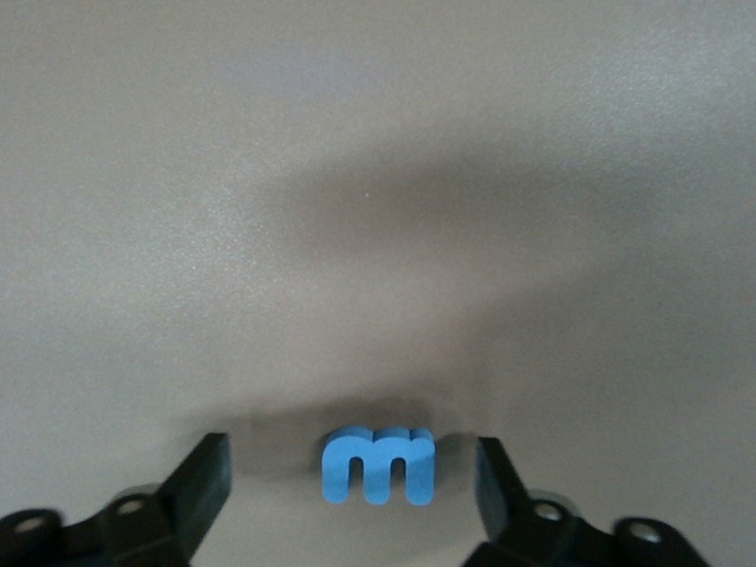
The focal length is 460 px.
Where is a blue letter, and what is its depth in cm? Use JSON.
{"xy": [384, 445], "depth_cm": 14.8}
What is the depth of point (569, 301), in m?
0.147
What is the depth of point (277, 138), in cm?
14.1
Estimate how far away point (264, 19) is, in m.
0.136
